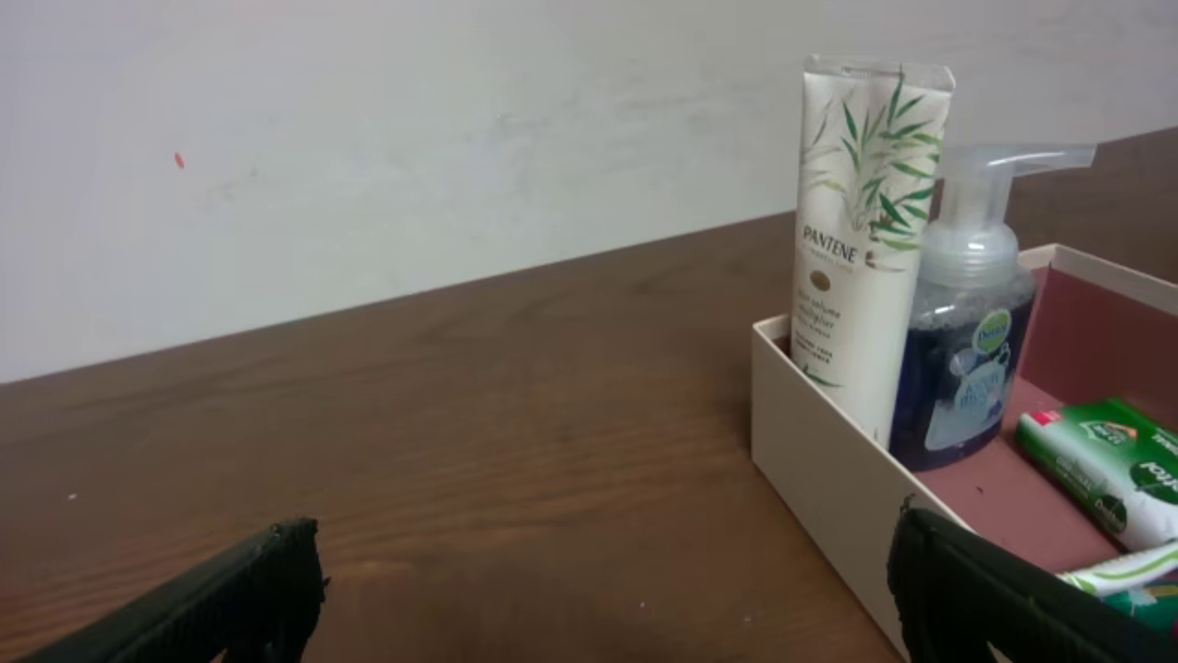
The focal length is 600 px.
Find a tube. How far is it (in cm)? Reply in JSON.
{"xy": [873, 102], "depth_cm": 21.7}
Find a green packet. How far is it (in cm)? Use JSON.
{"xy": [1107, 452], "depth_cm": 28.0}
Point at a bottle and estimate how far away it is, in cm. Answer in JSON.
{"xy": [976, 288], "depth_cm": 27.2}
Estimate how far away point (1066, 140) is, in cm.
70.4
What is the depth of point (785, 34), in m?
0.571
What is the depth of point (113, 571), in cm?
33.8
